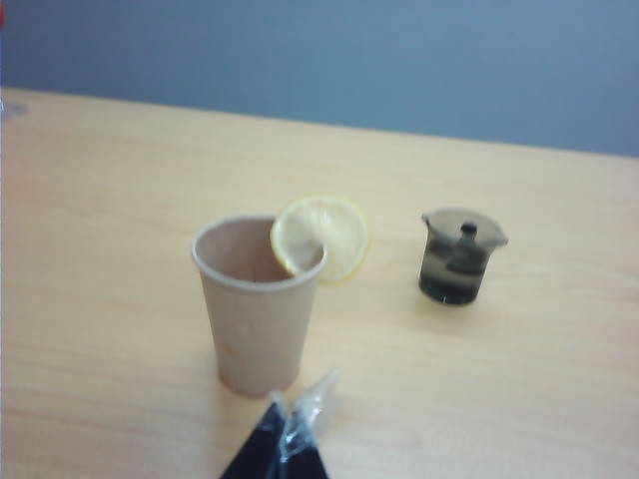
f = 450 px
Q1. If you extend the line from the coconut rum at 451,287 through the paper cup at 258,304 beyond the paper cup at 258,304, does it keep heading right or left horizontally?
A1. left

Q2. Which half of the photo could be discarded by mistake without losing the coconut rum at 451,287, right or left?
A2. left

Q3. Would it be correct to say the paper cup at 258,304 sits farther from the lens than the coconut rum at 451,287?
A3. no

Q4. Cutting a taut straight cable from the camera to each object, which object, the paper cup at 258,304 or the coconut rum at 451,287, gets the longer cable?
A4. the coconut rum

